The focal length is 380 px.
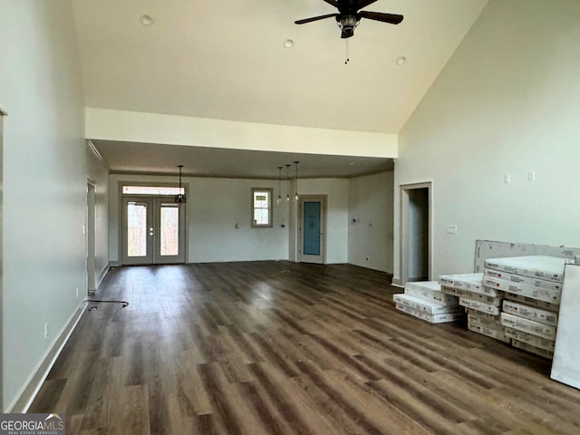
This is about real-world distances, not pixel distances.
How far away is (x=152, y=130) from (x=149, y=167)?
3309 mm

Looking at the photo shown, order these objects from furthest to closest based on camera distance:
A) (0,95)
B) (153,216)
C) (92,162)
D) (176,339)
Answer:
(153,216) > (92,162) > (176,339) > (0,95)

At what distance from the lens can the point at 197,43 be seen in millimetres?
4977

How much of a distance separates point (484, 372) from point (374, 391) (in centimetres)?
114

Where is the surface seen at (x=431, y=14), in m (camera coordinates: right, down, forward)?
(1.97, -2.81, 5.22)

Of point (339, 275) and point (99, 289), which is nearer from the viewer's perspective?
point (99, 289)

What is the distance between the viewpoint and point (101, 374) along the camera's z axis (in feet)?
10.8

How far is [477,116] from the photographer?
18.6 ft

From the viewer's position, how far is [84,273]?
5.69 m

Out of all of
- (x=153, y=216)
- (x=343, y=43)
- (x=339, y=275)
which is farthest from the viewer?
(x=153, y=216)

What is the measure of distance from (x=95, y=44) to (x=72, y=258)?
8.92ft

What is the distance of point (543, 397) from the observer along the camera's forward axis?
293 centimetres

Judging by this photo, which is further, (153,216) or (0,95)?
(153,216)

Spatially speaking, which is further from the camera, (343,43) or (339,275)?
(339,275)

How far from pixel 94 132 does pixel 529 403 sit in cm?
619

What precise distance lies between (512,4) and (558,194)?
105 inches

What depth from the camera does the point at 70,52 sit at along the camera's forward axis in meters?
4.34

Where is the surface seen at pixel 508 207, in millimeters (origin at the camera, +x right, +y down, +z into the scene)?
(3007, -143, 5164)

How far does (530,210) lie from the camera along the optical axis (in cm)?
486

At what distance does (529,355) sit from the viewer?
3812 millimetres

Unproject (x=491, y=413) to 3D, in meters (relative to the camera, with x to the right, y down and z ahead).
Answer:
(1.43, 1.39, 2.66)

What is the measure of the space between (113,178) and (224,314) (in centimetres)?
689

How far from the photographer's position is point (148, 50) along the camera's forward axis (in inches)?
195
